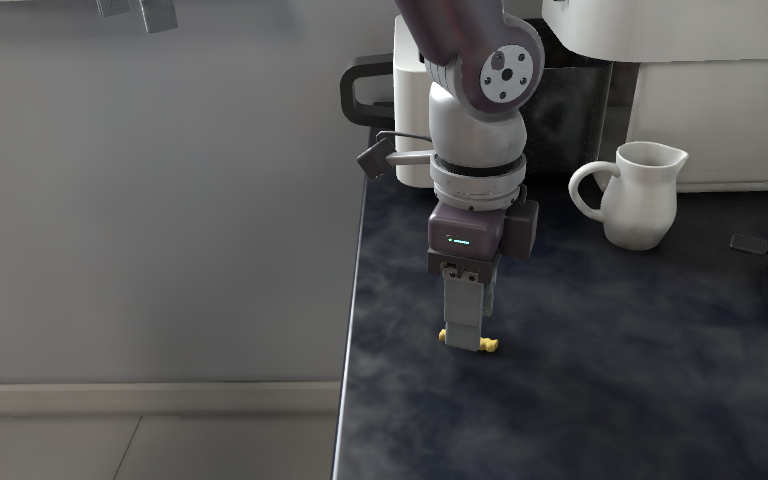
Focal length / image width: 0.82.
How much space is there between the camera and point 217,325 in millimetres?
1355

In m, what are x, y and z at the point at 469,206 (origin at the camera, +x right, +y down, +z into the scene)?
(0.061, -0.024, 0.449)

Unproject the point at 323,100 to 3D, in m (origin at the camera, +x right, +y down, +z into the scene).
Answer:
(-0.103, -0.238, 1.074)

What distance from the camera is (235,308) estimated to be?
4.358 ft

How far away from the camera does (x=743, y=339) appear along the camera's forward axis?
1.802 ft

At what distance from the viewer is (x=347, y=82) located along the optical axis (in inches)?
31.54

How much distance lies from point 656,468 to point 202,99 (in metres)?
0.90

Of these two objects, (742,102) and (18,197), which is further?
(18,197)

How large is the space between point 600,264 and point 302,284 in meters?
0.75

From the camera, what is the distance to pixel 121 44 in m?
1.03

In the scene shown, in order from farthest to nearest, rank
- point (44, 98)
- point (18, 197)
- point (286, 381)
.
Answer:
point (286, 381), point (18, 197), point (44, 98)

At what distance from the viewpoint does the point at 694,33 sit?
2.112ft

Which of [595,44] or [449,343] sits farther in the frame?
[595,44]

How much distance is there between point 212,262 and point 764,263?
96.2 centimetres

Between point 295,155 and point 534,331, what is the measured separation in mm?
678

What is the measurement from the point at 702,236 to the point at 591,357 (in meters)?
0.25

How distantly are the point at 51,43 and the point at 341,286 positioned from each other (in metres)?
0.67

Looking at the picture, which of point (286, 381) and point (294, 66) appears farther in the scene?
point (286, 381)

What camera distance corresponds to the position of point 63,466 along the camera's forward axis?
138.3 centimetres

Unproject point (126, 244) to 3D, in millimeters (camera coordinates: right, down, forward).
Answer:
(-510, 9, 1247)

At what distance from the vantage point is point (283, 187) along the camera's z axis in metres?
1.17

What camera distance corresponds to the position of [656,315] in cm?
58.0

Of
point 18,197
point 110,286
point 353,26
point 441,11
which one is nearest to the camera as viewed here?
point 441,11
